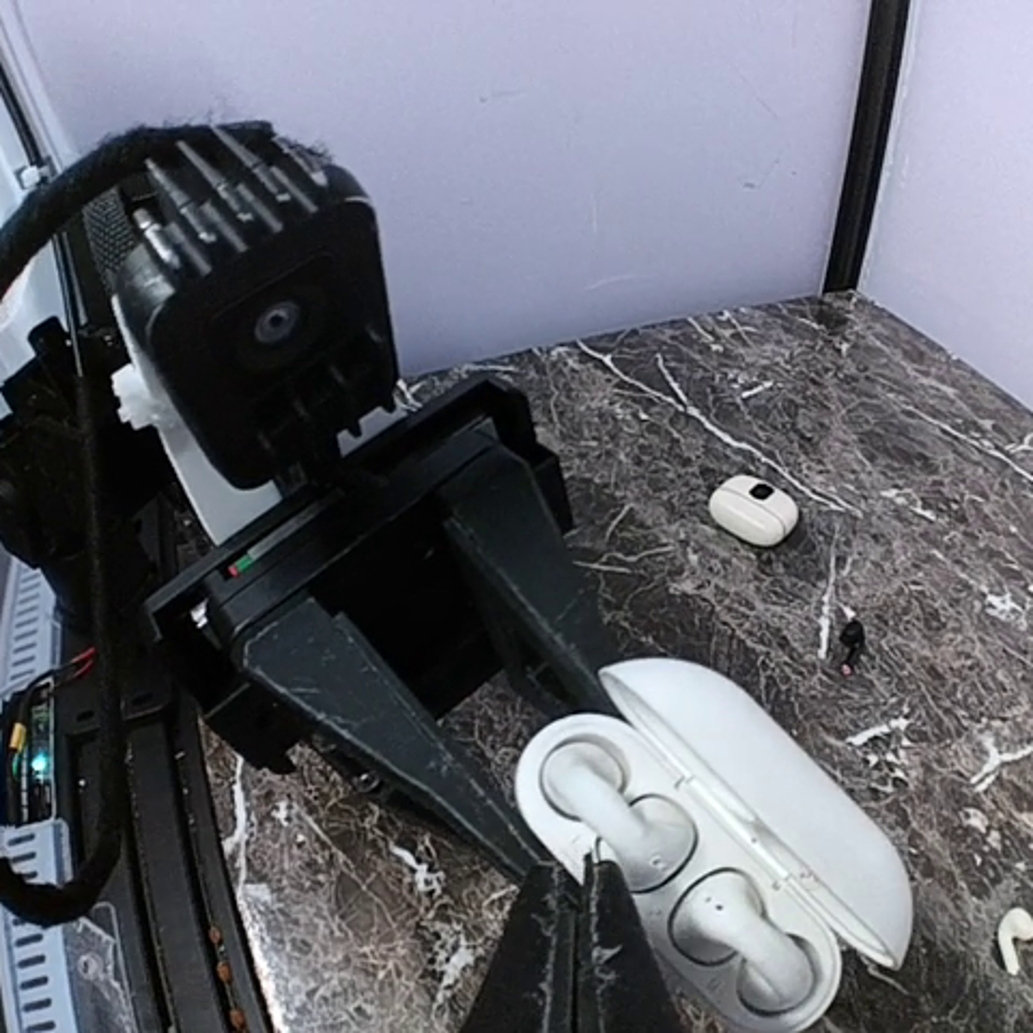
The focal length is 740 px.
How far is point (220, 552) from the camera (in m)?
0.144
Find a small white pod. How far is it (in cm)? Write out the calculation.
Pixel: (754, 511)
Edge pixels: (713, 490), (792, 530)
Span in the image = √((792 − 713)² + (530 − 490)²) = 89 px
Real span ≈ 5.5 cm
Depth = focal length × real span / span in the image = 740 × 5.5 / 89 = 45.7 cm
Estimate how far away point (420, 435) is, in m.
0.162
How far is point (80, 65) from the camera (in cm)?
36.2
